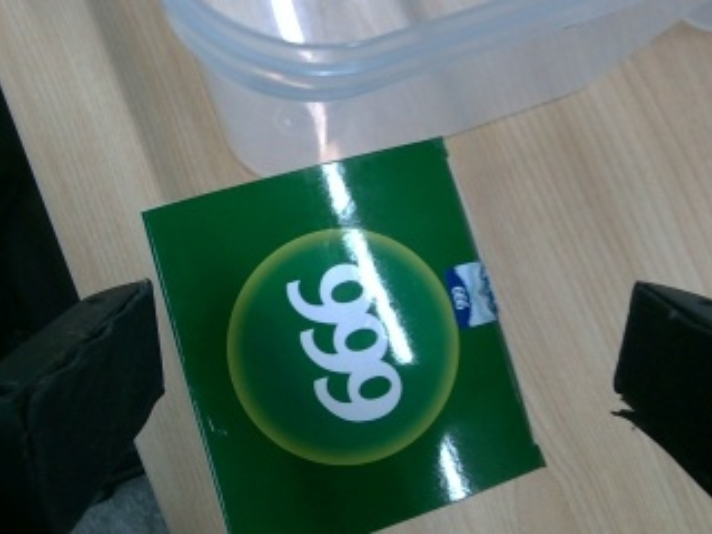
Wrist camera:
need distance the yellow-green disc near (345, 343) to pixel (374, 243)
In m, please. Tell me briefly.
=> 0.025 m or so.
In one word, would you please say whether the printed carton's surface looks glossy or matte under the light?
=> Glossy
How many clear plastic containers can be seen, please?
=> Just one
Quick one: depth of pixel (216, 483) (m)? Tell me briefly.
=> Estimated at 0.108 m.
closer to camera: pixel (448, 132) or pixel (397, 216)? Answer in a sentence.
=> Pixel (397, 216) is nearer the lens.
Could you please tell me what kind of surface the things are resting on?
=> A light wood-grain tabletop
